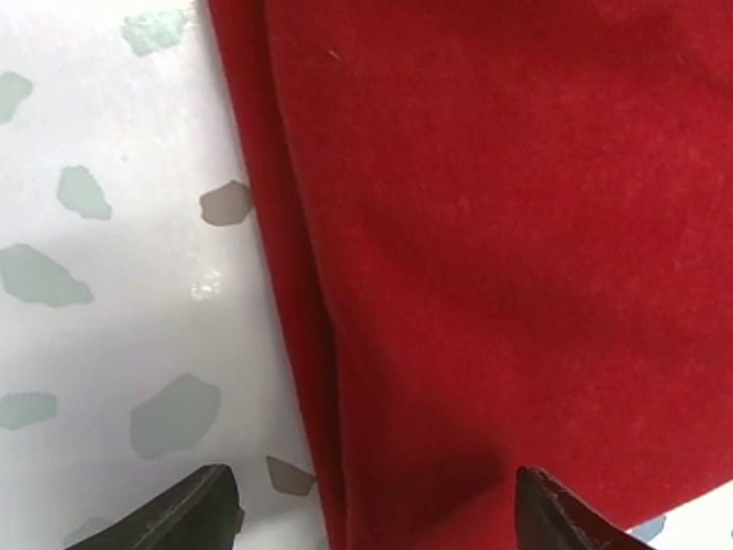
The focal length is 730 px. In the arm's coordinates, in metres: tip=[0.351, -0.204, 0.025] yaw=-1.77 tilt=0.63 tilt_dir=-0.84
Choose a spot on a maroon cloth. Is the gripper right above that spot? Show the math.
Maroon cloth: at (627, 186)
Going straight down, the gripper lands at: (365, 471)
Offset right in the image ≈ 0.058 m
Offset up in the image ≈ 0.057 m
Image right, in the arm's axes = (cos(yaw), sin(yaw)) = (cos(-1.77), sin(-1.77)) = (-0.198, -0.980)
Image up, in the arm's axes = (-sin(yaw), cos(yaw)) = (0.980, -0.198)
Move = offset right × image right + offset up × image up = 0.058 × (-0.198, -0.980) + 0.057 × (0.980, -0.198) = (0.044, -0.068) m
Target = tip + move = (0.351, -0.204) + (0.044, -0.068) = (0.395, -0.272) m
Distance to move = √(0.044² + (-0.068)²) = 0.081 m
Lined up (within 0.02 m)? 0.081 ≥ 0.02, so no
